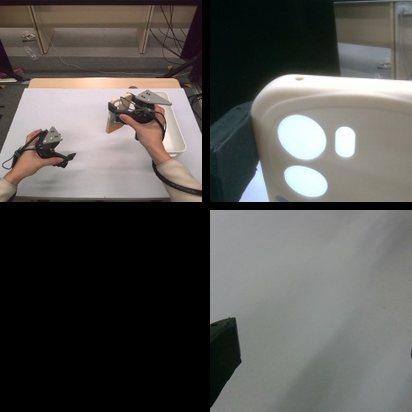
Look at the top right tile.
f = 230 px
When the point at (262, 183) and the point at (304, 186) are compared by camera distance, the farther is the point at (262, 183).
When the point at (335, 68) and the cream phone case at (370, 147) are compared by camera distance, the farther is the point at (335, 68).
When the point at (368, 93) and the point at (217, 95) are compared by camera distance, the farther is the point at (217, 95).
